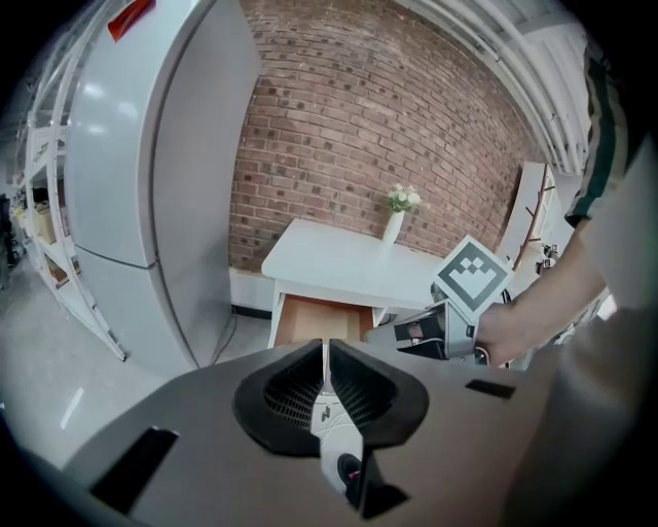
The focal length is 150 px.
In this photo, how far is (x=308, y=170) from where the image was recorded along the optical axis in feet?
2.38

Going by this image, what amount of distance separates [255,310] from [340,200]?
3.104ft

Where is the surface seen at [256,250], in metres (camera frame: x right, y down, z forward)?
(-0.446, -0.097, 0.900)

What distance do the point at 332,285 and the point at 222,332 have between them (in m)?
0.96

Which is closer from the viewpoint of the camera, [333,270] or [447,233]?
[333,270]

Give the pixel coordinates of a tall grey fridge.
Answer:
[154,174]

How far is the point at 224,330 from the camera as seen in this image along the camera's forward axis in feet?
2.94

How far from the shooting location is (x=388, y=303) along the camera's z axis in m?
0.42

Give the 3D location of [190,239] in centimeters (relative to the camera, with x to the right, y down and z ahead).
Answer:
(-48.7, -9.5, 43.7)

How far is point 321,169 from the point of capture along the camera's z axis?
28.71 inches

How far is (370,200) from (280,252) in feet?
2.17

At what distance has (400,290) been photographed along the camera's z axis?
387mm

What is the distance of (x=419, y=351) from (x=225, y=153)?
857 mm

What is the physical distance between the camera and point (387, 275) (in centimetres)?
45.8

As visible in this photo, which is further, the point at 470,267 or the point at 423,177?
the point at 423,177

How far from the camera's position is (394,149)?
2.331 feet

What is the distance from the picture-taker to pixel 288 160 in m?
0.69

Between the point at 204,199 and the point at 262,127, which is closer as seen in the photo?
the point at 204,199
